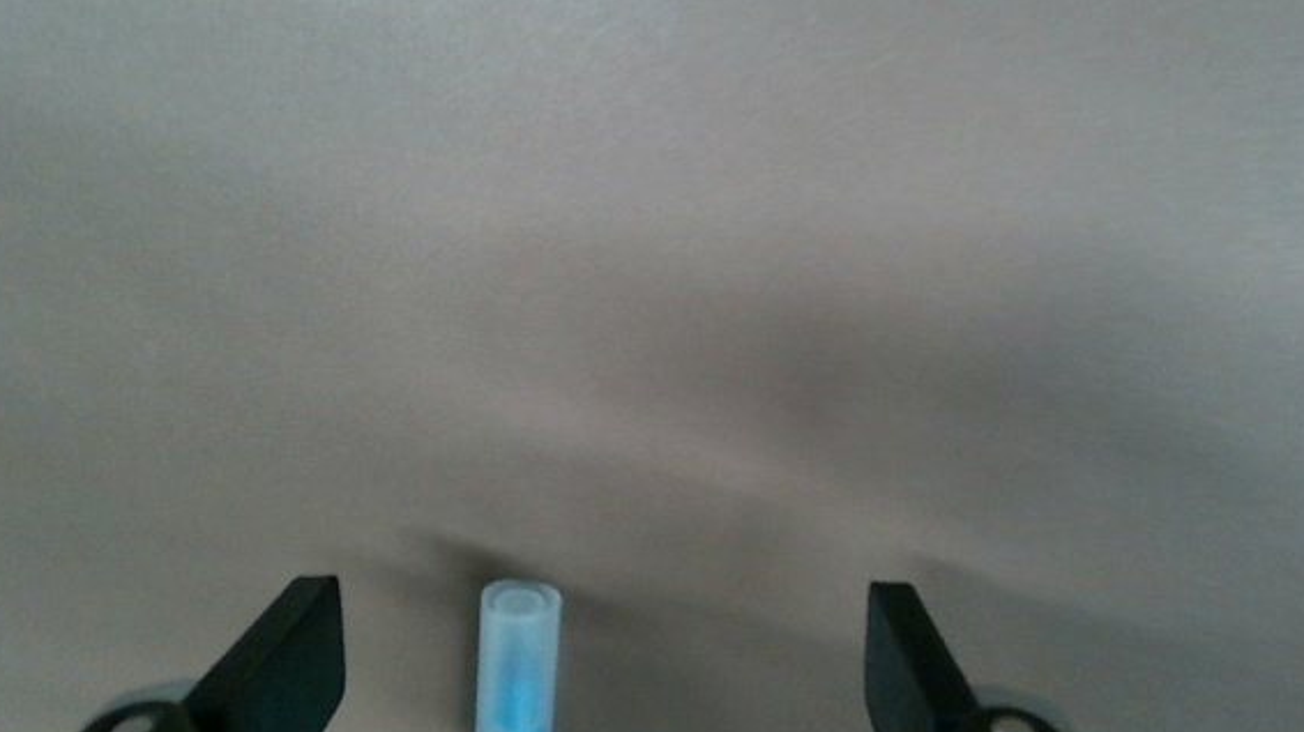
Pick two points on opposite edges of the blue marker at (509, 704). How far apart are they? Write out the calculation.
Real size ≈ 1.5 cm
Edges: (475, 703), (553, 706)
Size in pixels = √((553 − 475)² + (706 − 703)²) = 78 px
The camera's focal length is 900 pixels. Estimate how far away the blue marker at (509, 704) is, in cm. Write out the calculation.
Distance from the camera = focal length × real size ÷ size in pixels = 900 × 1.5 ÷ 78 = 17.3 cm
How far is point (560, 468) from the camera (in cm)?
17.3
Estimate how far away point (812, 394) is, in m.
0.165
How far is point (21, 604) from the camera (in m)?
0.191
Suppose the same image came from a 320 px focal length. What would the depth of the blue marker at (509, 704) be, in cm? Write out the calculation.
Distance from the camera = focal length × real size ÷ size in pixels = 320 × 1.5 ÷ 78 = 6.2 cm
